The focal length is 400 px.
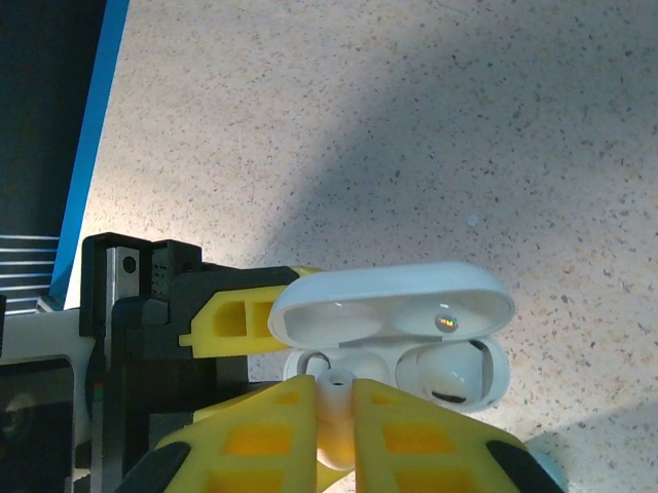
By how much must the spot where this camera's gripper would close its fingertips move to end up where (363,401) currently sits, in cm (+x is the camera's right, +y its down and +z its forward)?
(0.5, -0.5, -1.5)

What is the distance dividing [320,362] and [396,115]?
233 millimetres

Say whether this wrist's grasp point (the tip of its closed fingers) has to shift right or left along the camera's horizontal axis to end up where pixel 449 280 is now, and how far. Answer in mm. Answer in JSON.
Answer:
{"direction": "right", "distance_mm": 26}

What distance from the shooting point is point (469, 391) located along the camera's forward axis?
0.329 feet

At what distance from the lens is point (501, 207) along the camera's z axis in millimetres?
258

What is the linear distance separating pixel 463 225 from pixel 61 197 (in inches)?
21.39

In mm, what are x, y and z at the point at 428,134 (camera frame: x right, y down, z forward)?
(69, -82, 283)

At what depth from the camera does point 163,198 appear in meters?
0.431

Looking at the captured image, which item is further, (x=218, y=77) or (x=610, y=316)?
(x=218, y=77)

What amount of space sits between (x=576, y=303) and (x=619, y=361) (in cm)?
3.8

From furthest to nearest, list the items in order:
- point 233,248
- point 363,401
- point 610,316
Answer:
point 233,248 → point 610,316 → point 363,401

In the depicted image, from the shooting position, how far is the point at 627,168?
22.4 cm

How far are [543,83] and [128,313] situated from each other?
0.260 metres

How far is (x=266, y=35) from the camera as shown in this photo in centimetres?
36.0

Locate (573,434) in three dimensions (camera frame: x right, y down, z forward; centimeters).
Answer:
(14.4, 11.0, 23.6)

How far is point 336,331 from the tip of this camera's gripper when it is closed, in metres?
0.018

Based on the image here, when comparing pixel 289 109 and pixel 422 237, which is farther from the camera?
pixel 289 109

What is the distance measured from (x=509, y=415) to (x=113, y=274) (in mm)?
242

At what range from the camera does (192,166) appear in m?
0.407

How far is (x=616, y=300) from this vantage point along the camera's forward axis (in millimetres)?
226

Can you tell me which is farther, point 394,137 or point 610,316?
point 394,137

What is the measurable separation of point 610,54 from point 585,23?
0.025 m

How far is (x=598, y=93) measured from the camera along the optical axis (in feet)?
0.760

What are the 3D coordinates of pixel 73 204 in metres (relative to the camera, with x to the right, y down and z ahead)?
(-0.347, -0.062, 0.539)

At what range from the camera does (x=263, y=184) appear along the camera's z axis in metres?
0.359

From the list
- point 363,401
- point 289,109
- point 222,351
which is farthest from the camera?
point 289,109

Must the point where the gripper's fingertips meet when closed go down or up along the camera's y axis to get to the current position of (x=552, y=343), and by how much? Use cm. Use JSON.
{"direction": "down", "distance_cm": 2.2}
